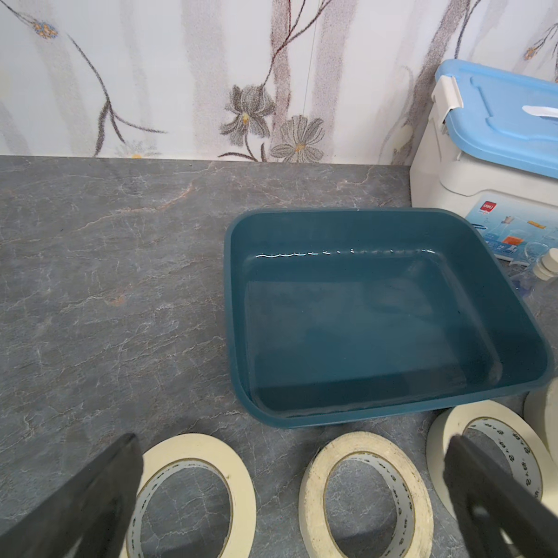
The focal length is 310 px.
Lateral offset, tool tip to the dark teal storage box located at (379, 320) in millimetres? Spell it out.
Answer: Right by one hundred seventeen millimetres
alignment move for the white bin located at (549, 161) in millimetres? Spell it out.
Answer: Right by three hundred three millimetres and up by thirty-five millimetres
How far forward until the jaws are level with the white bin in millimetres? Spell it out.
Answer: Three hundred seventeen millimetres
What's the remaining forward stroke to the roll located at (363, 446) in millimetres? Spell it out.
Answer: One hundred thirty millimetres
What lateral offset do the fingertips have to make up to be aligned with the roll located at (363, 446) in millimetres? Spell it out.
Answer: Right by sixty-nine millimetres
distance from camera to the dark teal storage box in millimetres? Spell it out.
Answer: Four hundred six millimetres
